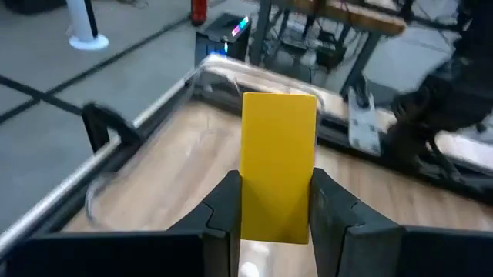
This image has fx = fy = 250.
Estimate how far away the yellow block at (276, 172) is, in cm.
9.9
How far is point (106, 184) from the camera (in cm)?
29.3
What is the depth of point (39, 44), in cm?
202.2
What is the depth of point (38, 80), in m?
1.707
